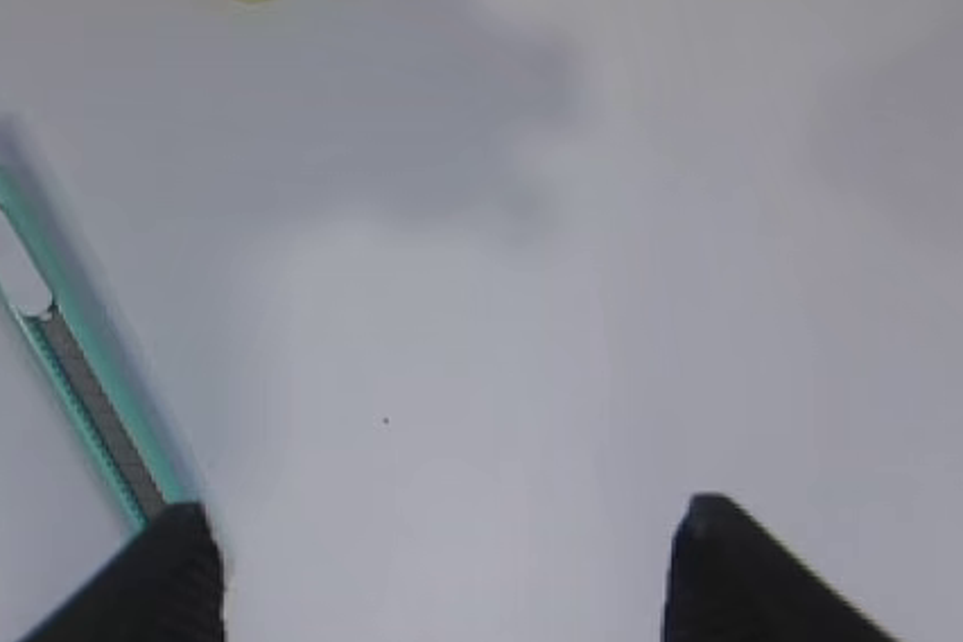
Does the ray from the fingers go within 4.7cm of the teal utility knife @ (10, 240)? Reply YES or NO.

NO

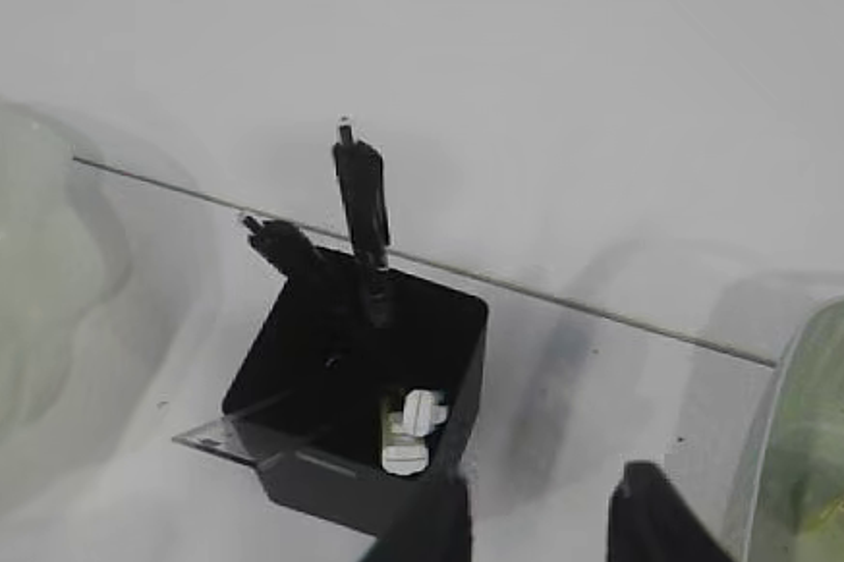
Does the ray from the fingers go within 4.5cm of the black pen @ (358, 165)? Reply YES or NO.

NO

